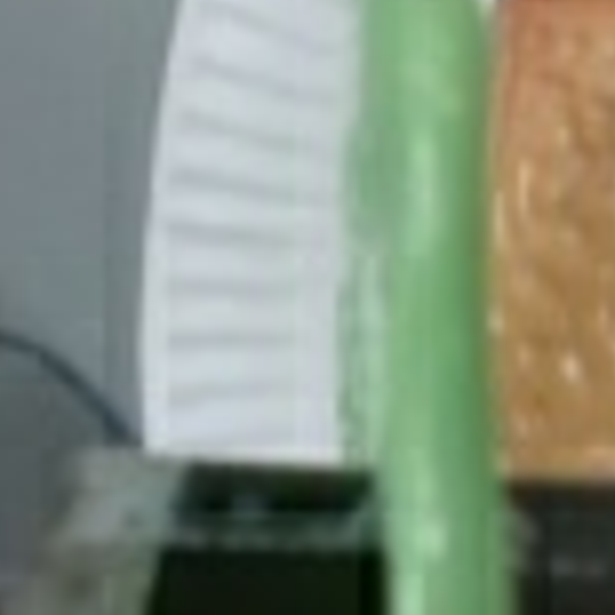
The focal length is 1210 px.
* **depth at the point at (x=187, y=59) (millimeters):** 201
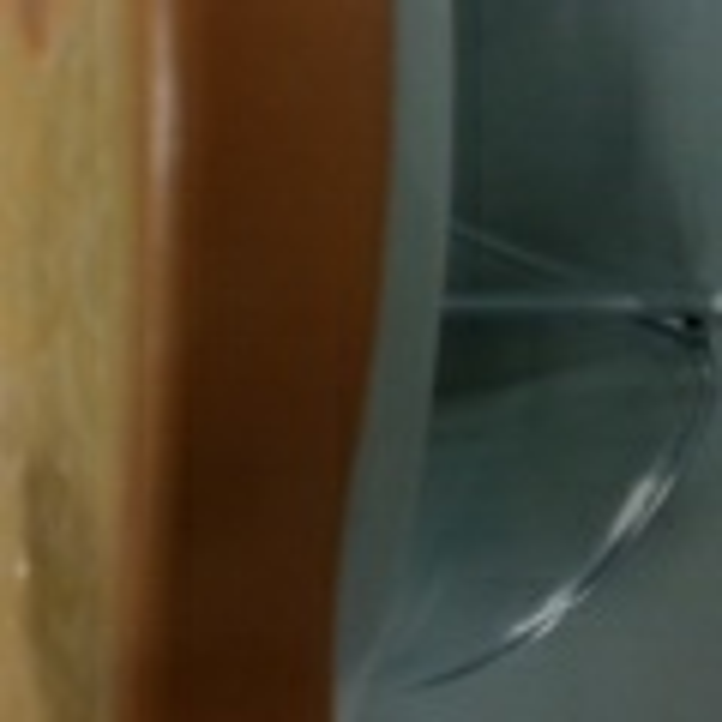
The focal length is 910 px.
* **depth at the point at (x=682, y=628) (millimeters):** 156
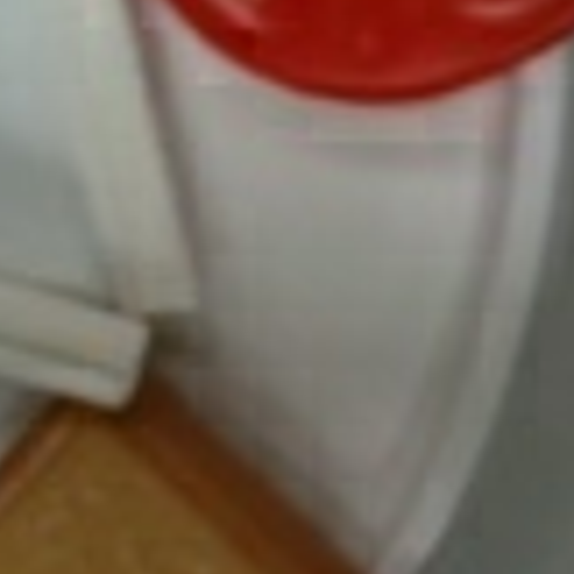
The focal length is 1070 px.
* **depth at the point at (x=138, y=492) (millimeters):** 141
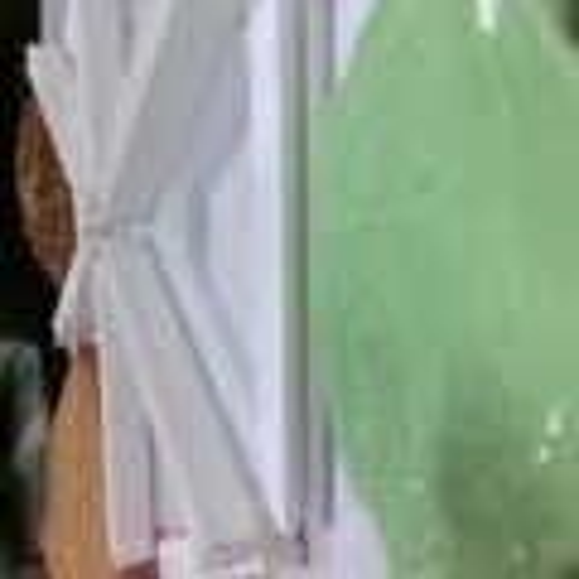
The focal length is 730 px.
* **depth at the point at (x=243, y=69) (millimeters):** 118
